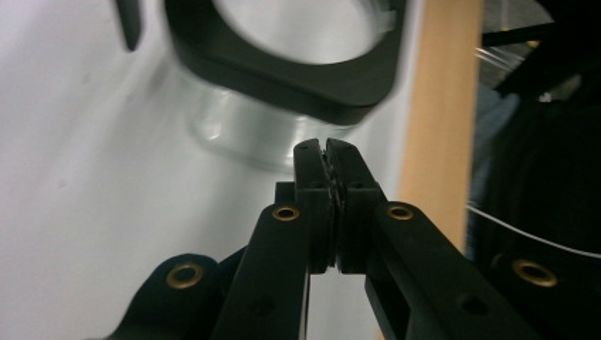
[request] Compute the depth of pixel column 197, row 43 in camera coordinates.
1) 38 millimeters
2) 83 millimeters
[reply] 2
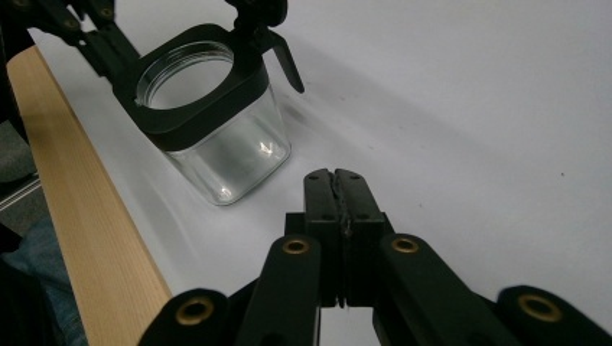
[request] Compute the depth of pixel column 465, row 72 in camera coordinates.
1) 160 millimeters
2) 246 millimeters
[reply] 2
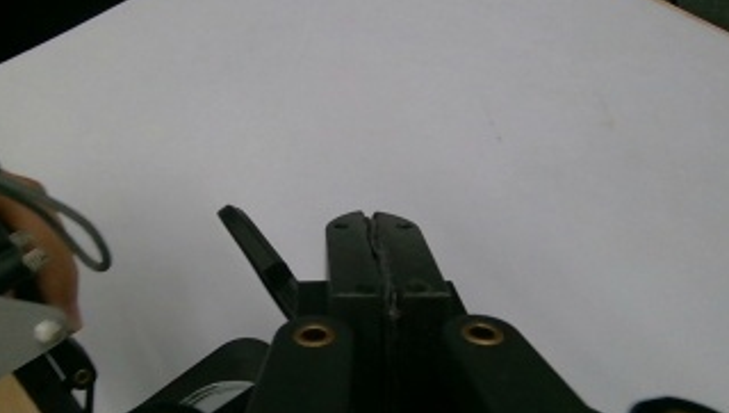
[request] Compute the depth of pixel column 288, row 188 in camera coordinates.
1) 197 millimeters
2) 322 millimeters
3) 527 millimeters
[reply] 2
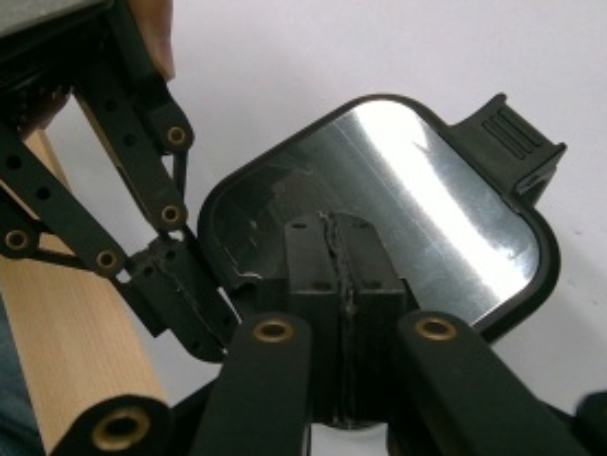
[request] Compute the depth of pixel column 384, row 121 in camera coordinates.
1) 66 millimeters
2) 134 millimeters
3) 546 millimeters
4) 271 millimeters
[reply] 2
